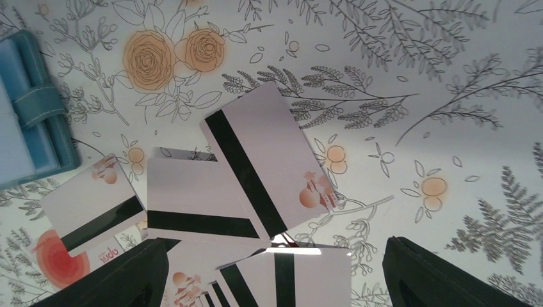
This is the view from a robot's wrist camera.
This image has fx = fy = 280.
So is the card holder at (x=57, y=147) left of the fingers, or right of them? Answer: left
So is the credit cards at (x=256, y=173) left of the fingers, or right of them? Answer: left
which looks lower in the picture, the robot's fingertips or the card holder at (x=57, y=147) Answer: the robot's fingertips
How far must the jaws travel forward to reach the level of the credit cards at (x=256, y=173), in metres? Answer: about 0.079 m
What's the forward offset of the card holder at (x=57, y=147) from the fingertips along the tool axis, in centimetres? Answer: about 10.9 cm
